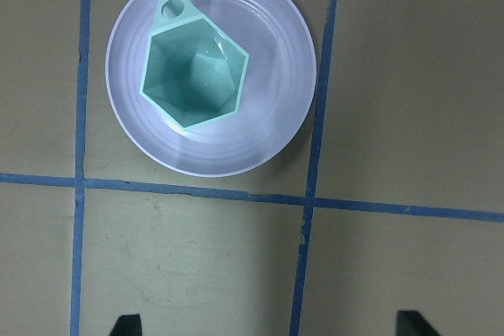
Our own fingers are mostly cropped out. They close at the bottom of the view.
<question>If the end effector wanted to touch the smooth cup near x=195, y=76, how should it shift along each of its own axes in inches?</question>
<answer>Left by 2.1 inches, up by 4.9 inches and forward by 10.7 inches</answer>
